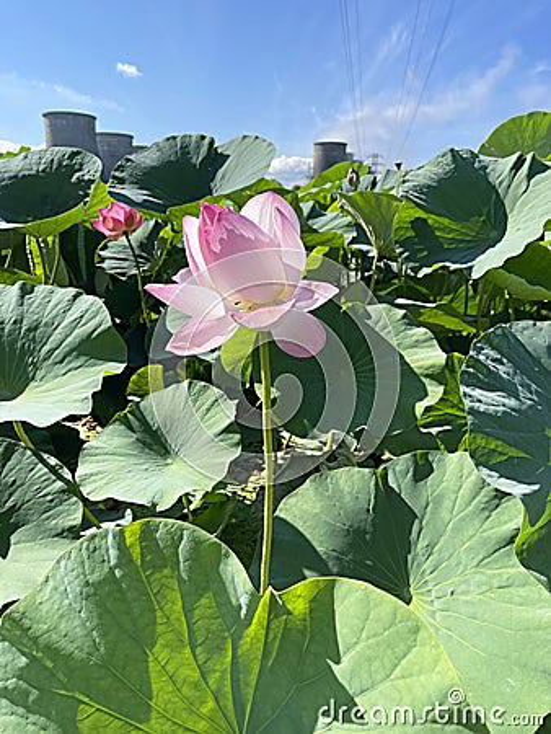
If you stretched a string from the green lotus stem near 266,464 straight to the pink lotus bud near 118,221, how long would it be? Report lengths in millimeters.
894mm
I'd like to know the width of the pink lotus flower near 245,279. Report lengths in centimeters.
18.8cm
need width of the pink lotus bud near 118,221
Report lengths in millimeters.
99mm
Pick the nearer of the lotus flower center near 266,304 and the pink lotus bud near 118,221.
the lotus flower center
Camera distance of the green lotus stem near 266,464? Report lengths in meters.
1.137m
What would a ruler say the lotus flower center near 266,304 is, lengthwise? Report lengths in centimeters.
6.7cm
